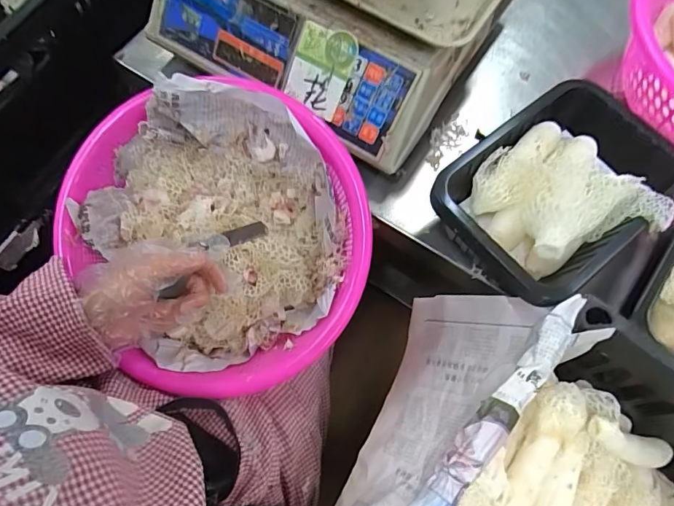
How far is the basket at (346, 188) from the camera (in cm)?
44.8
